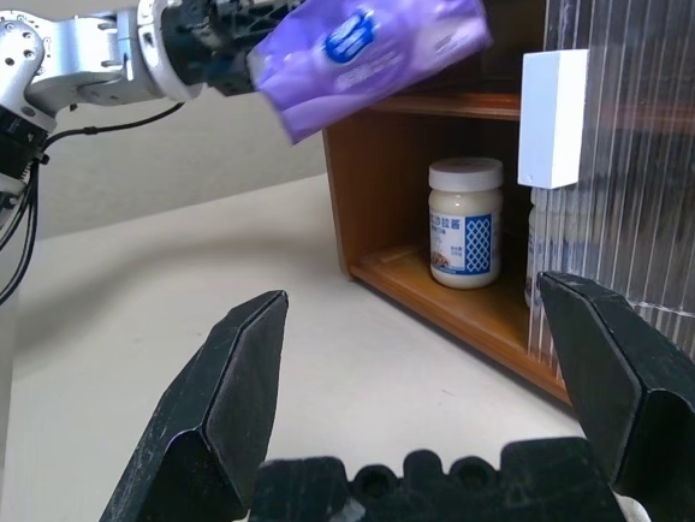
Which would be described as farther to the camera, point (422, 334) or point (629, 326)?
point (422, 334)

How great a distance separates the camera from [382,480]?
62mm

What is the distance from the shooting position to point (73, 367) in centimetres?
31.1

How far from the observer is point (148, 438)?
0.065m

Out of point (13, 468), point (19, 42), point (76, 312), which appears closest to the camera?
point (13, 468)

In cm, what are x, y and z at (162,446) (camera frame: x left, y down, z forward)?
(2.5, 2.5, 6.3)

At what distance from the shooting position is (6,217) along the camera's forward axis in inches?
12.66

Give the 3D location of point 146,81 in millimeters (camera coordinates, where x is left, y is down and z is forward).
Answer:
(134, -120, 315)

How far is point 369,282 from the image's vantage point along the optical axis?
394mm

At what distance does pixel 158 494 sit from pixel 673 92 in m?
0.212

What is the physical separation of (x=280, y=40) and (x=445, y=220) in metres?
0.162

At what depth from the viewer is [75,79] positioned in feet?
1.000

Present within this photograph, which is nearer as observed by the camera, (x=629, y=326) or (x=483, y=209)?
(x=629, y=326)

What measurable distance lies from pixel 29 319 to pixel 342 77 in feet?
1.023

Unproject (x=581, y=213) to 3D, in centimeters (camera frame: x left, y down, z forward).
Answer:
(-11.0, -2.2, 22.0)

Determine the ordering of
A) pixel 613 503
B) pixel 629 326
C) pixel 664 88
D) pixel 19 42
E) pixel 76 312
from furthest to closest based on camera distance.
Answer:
pixel 76 312
pixel 19 42
pixel 664 88
pixel 629 326
pixel 613 503

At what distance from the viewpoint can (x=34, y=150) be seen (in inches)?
12.52

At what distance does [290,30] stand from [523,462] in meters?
0.256

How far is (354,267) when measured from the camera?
1.354 ft

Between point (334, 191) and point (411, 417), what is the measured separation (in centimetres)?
20.4

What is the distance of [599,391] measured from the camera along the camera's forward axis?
78 mm

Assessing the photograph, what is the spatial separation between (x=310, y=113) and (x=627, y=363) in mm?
235

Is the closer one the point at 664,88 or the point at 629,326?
the point at 629,326
